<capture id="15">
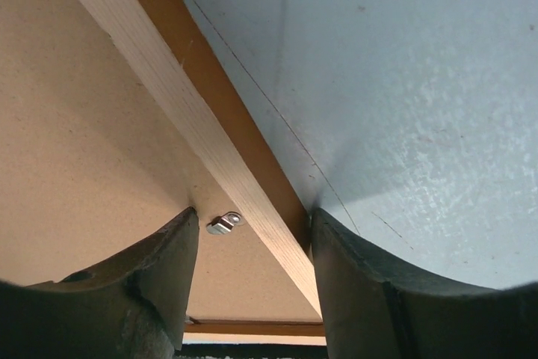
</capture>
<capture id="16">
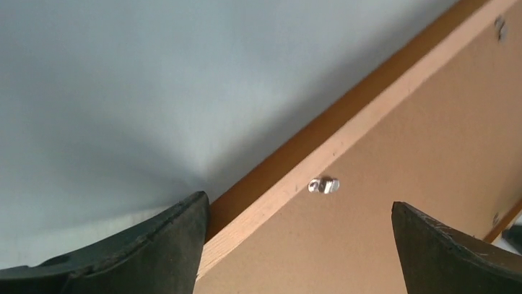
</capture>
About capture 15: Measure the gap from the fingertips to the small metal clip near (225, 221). ~1.4 cm
